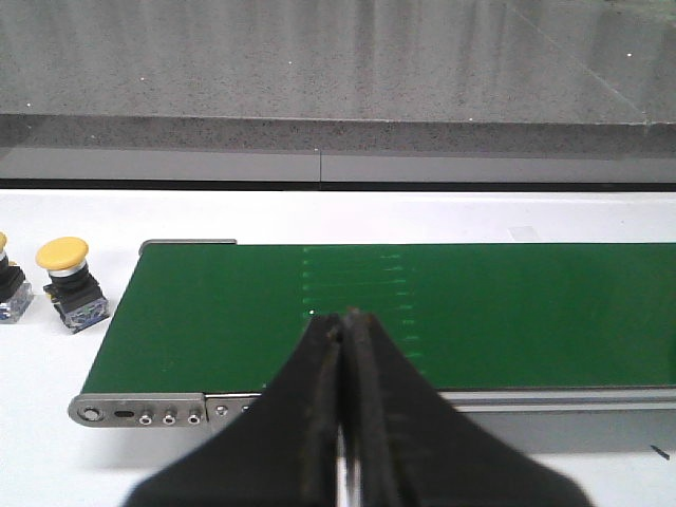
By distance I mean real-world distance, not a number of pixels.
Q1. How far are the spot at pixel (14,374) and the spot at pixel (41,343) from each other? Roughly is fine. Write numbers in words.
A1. thirty-three millimetres

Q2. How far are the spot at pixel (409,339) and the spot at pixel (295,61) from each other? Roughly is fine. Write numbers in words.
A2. five hundred five millimetres

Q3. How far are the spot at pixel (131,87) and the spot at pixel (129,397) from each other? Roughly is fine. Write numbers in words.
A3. four hundred forty-four millimetres

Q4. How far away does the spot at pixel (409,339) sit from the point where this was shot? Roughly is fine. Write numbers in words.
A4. three hundred fifty-eight millimetres

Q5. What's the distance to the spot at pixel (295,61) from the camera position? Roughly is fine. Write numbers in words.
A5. seven hundred thirty-seven millimetres

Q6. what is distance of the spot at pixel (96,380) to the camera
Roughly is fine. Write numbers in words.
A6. three hundred twenty-four millimetres

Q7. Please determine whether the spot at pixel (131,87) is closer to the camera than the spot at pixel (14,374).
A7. no

